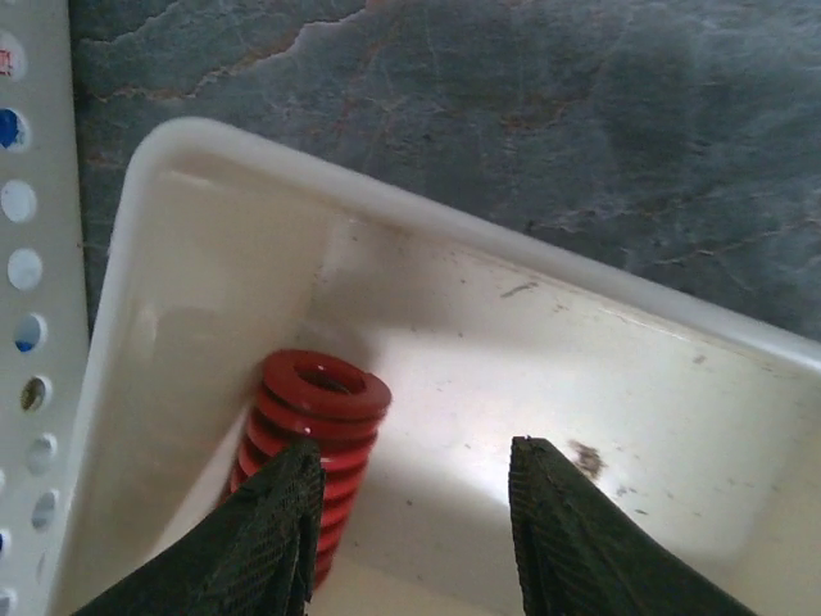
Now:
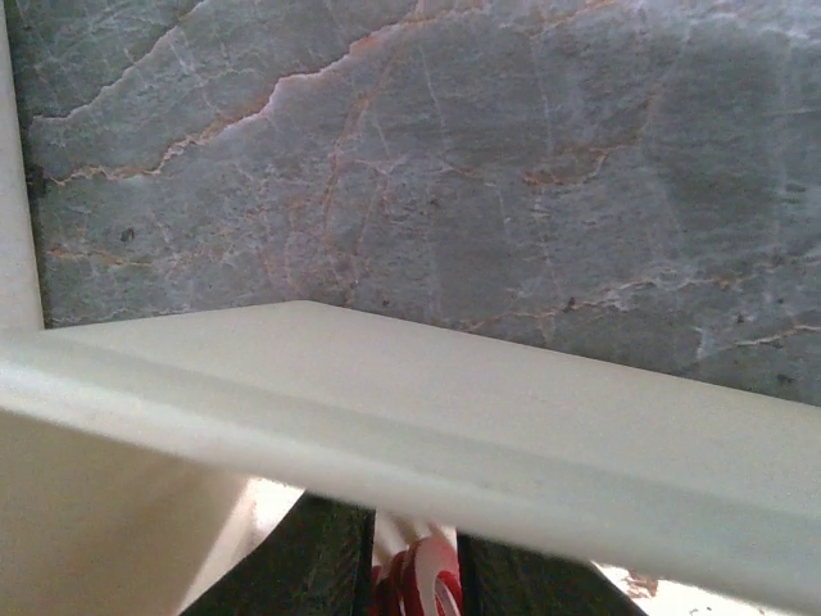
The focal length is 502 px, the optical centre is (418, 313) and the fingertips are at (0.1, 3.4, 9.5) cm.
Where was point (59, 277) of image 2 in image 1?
[96, 184]
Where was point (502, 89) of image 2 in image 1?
[486, 48]
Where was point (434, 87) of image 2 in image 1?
[432, 43]
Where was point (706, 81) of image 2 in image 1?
[642, 54]
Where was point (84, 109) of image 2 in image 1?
[129, 36]
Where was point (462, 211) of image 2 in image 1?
[449, 145]
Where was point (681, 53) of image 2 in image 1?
[625, 31]
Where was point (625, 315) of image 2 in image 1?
[571, 236]
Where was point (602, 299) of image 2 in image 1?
[554, 223]
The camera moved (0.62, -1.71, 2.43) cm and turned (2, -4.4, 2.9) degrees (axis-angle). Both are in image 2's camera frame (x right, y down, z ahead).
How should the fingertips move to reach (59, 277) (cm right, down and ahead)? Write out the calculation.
Match in image 1: (96, 184)
Lens distortion: small
Without the rotation = (96, 184) rotated by (-2, 4.4, -2.9) degrees = (145, 222)
Shift in x = 145 - 59 = 86 px
Pixels from centre = 145 - 418 = -273 px
Depth = (focal length × move right - pixels from centre × move ahead) / shift = (502 × 0.62 - (-273) × 2.43) / 86 = (311.24 - (-663.39)) / 86 = 974.63 / 86 = 11.3 cm
Right of the camera = (x - centre x) × depth / focal length = (59 - 418) × 11.3 / 502 = -8.1 cm
Down from the camera = (y - centre y) × depth / focal length = (277 - 313) × 11.3 / 502 = -0.8 cm
From the fingertips = (right, down, depth) - fingertips = (-8.1, -0.8, 11.3) - (0.1, 3.4, 9.5) = (-8.2, -4.2, 1.8) cm
Would closing now pinch that exact spot? no
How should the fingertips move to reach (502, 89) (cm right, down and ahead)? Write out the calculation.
Match in image 1: (486, 48)
Lens distortion: small
Without the rotation = (486, 48) rotated by (-2, 4.4, -2.9) degrees = (511, 63)
Shift in y = 63 - 89 = -26 px
Pixels from centre = 63 - 313 = -250 px
Depth = (focal length × move down - pixels from centre × move ahead) / shift = (502 × (-1.71) - (-250) × 2.43) / (-26) = (-858.42 - (-607.5)) / (-26) = -250.92 / (-26) = 9.7 cm
Right of the camera = (x - centre x) × depth / focal length = (502 - 418) × 9.7 / 502 = 1.6 cm
Down from the camera = (y - centre y) × depth / focal length = (89 - 313) × 9.7 / 502 = -4.3 cm
From the fingertips = (right, down, depth) - fingertips = (1.6, -4.3, 9.7) - (0.1, 3.4, 9.5) = (1.5, -7.7, 0.2) cm
Would closing now pinch that exact spot? no
